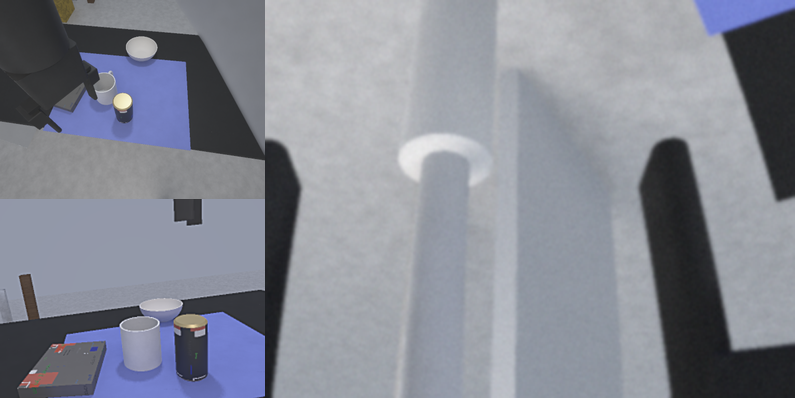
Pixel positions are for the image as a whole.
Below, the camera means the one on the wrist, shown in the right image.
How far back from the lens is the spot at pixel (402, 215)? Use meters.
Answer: 2.26m.
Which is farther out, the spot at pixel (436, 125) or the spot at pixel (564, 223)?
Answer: The spot at pixel (564, 223).
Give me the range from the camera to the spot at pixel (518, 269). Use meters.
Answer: 1.34m.
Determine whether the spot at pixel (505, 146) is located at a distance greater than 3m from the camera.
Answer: No.
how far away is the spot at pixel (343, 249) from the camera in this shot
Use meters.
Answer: 2.49m.
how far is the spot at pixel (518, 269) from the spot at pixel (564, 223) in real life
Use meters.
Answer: 0.35m.
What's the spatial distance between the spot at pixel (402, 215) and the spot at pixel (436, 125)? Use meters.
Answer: 1.71m.
